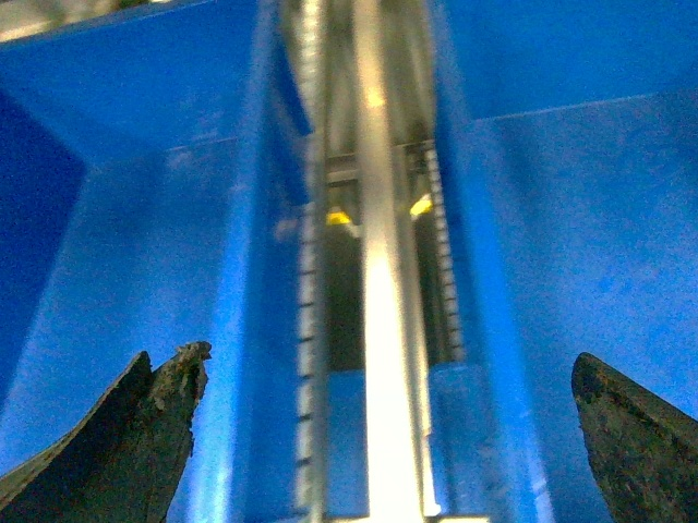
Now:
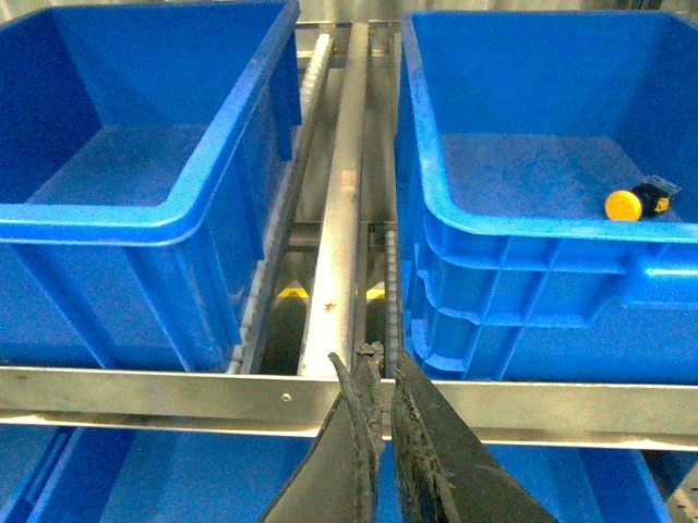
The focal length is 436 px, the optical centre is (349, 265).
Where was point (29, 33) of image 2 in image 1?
out of view
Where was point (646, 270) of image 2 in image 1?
out of view
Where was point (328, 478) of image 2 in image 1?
on the gripper
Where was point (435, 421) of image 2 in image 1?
on the gripper
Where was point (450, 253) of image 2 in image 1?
out of view
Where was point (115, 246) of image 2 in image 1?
out of view
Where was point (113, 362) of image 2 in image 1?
out of view
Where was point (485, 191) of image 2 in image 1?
[560, 220]
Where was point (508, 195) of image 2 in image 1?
[591, 223]
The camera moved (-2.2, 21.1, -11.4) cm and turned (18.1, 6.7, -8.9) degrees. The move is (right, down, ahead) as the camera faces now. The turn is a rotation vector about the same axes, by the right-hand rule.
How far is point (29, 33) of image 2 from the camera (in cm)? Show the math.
Same point in image 1: out of view, so can't triangulate
Estimated depth ≈ 55.2 cm
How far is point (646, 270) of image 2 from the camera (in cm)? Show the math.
Same point in image 1: out of view, so can't triangulate
Estimated depth ≈ 22.4 cm
